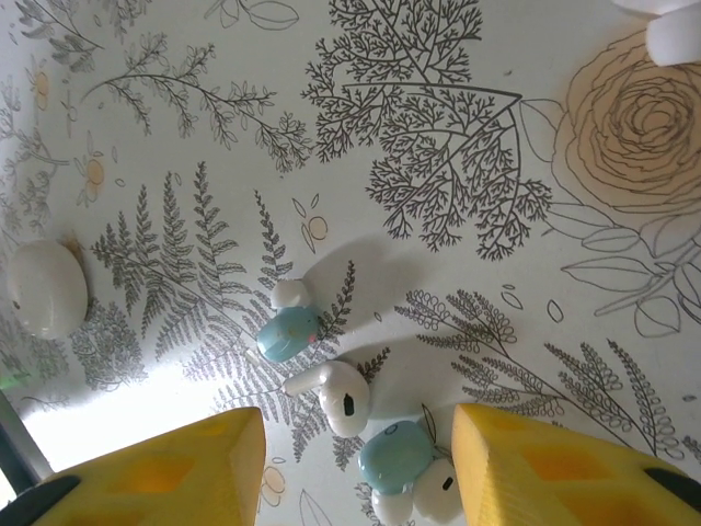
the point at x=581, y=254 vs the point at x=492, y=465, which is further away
the point at x=581, y=254
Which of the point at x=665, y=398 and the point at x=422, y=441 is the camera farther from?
the point at x=422, y=441
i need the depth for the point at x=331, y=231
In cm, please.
13.4 cm
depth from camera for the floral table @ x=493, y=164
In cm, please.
10.7 cm
